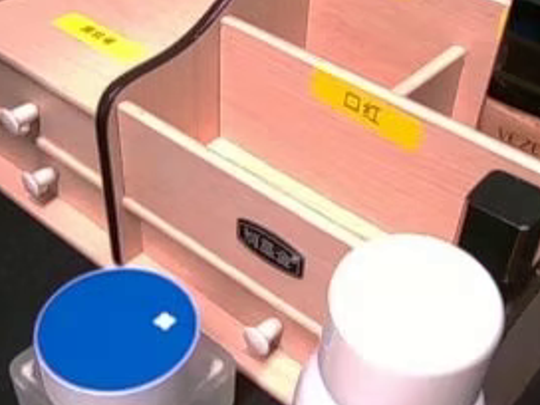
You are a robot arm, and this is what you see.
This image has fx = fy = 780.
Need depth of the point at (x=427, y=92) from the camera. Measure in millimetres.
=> 304
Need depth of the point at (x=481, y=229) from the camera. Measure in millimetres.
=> 212
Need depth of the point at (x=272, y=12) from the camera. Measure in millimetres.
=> 341
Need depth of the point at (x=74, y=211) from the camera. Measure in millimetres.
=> 370
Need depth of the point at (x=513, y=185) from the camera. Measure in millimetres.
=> 216
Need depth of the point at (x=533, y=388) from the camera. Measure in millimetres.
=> 313
